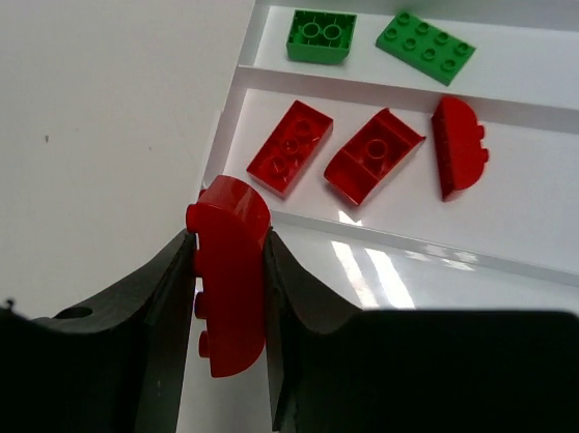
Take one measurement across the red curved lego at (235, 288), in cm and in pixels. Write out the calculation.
Physical size ≈ 6.8 cm
Opposite edges: (223, 176), (244, 369)
Size in pixels = √((244 − 223)² + (369 − 176)²) = 194 px
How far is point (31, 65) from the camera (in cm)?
38.8
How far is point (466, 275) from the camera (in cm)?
26.4
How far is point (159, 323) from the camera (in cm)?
8.0
